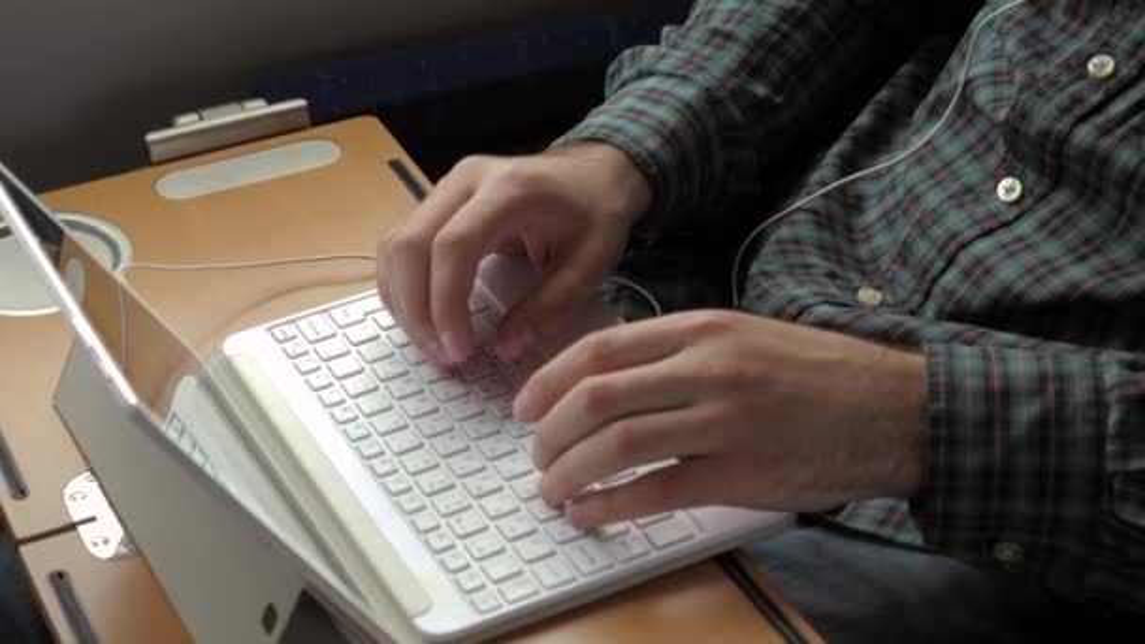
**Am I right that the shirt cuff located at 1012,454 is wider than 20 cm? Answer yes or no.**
No

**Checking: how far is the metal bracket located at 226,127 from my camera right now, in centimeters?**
123.1 cm

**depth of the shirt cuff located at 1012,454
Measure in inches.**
37.2 in

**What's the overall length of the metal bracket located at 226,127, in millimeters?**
99 mm

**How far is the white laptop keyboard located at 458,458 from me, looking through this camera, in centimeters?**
96.2 cm

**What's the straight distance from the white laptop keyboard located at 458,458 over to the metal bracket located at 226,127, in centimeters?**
35.8 cm

